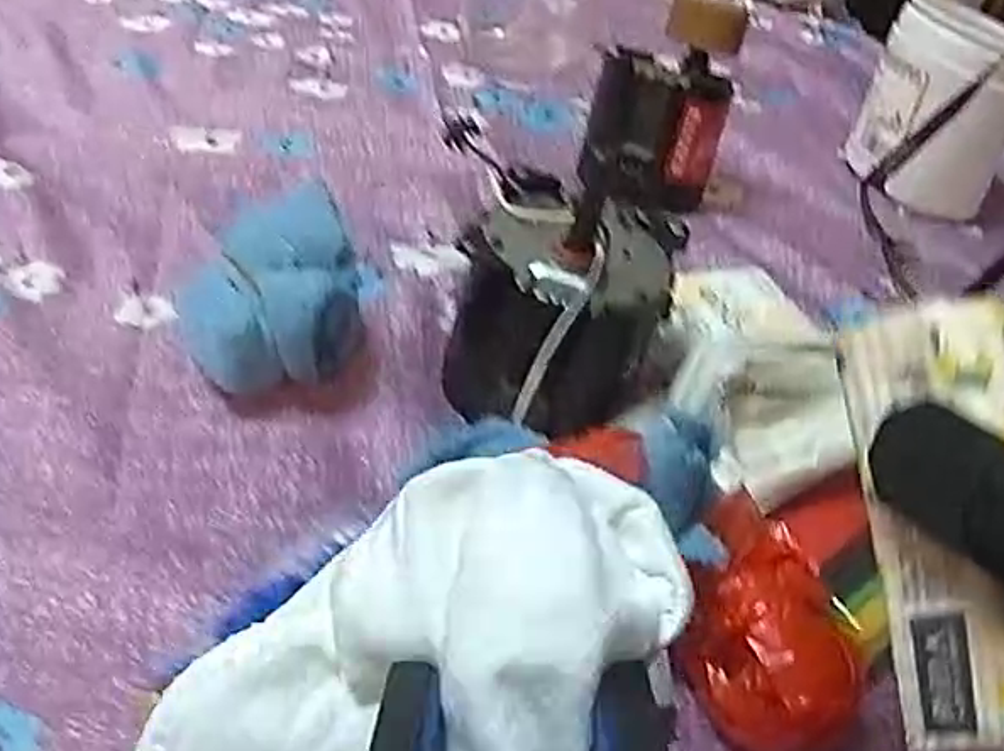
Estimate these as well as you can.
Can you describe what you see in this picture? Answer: A white cloth is at the gripper above a pinkish-purple flowered cover, with a blue fabric bundle, a dark motor with wires, a shiny red plastic bundle and a white cup-like container around it.
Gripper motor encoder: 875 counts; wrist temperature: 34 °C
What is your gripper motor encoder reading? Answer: 875 counts
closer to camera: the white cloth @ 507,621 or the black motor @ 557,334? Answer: the white cloth
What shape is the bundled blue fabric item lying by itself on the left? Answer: A roundish, lumpy ball
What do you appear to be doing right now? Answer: Picking up or moving a white cloth
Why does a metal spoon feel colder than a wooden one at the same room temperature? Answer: Metal conducts heat away from your skin faster than wood does.
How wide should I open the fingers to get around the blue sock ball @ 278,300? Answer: 2.1in
